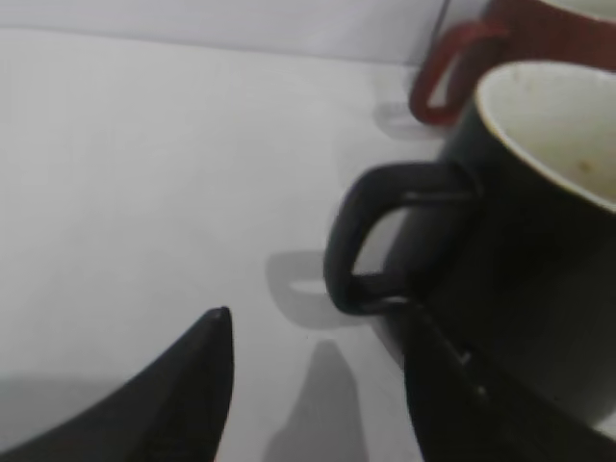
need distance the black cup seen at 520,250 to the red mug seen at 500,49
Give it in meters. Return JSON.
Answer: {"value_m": 0.16}
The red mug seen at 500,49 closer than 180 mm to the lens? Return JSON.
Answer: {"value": false}
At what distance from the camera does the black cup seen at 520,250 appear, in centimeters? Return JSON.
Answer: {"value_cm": 12}
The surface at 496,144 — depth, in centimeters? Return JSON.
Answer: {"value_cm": 12}
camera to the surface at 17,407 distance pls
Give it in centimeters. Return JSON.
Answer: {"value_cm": 13}
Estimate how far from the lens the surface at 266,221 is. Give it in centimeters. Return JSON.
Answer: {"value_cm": 20}
